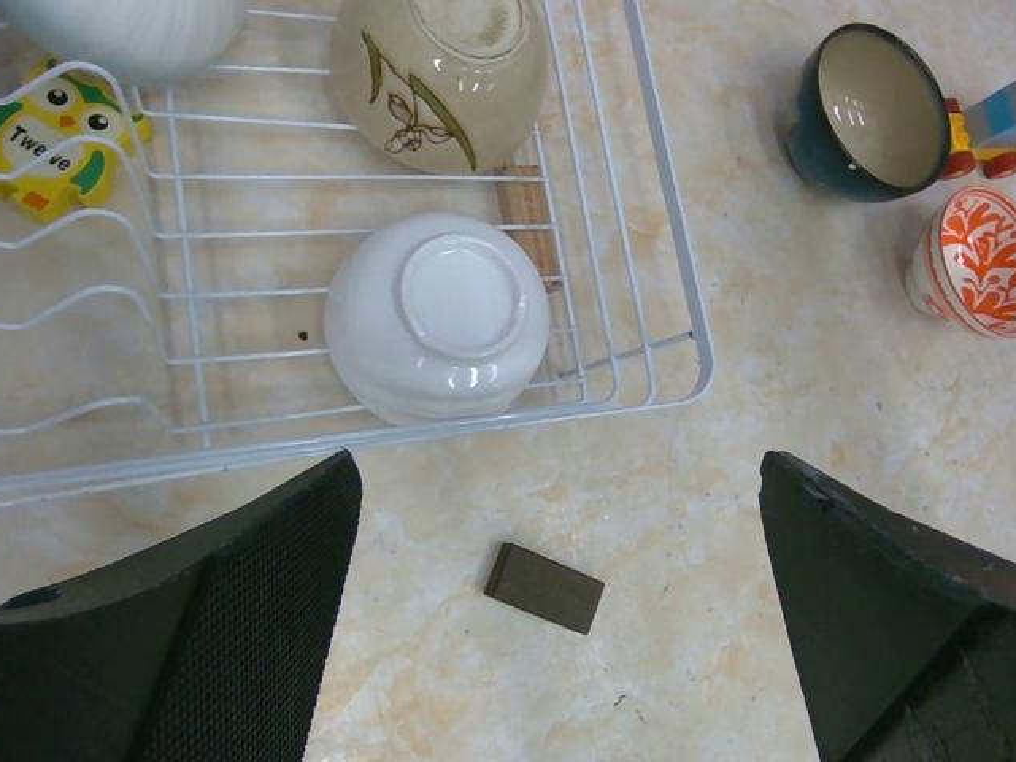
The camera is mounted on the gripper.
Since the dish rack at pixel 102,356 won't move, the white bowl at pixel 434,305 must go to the left in the image to meet it.
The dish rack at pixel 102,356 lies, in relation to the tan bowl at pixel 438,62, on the left side of it in the image.
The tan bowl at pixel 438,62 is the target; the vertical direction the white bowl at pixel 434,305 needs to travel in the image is up.
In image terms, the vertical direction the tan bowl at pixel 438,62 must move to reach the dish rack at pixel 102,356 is down.
